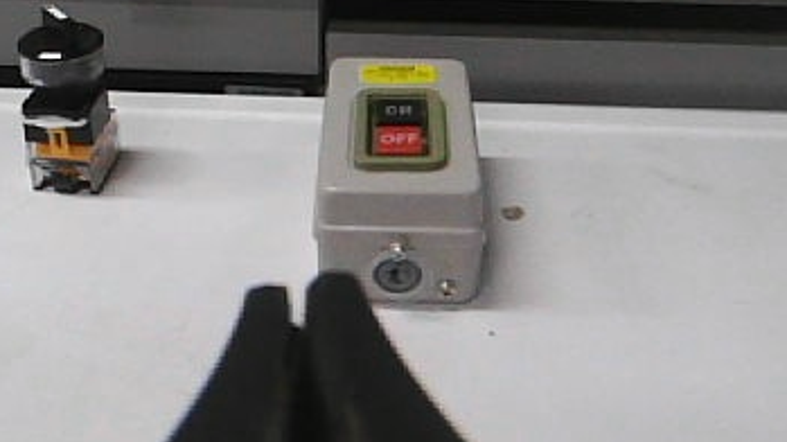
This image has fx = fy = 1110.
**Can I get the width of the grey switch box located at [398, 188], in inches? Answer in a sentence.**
The breadth of the grey switch box located at [398, 188] is about 2.2 inches.

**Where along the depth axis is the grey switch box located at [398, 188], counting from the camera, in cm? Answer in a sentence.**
The grey switch box located at [398, 188] is at a depth of 37.5 centimetres.

